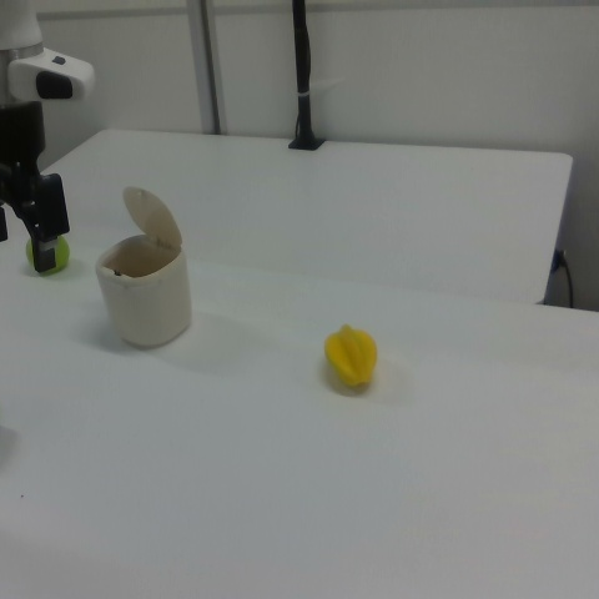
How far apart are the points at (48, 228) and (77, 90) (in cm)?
13.1
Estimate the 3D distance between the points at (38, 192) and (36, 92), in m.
0.090
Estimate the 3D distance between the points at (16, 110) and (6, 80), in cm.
4.9
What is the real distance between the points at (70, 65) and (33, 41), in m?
0.040
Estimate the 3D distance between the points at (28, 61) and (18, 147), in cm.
8.1
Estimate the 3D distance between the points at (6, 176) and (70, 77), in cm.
12.3
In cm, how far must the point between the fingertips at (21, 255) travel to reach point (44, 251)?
6.2
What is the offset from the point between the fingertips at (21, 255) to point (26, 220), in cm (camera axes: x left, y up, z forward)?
-1.9, 3.0, -6.1
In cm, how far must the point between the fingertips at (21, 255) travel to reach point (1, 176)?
9.2
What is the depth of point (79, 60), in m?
0.717
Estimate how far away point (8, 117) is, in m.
0.692
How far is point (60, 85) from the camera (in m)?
0.679
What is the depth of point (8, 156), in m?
0.709
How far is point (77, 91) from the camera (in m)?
0.683
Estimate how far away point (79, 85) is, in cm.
68.0
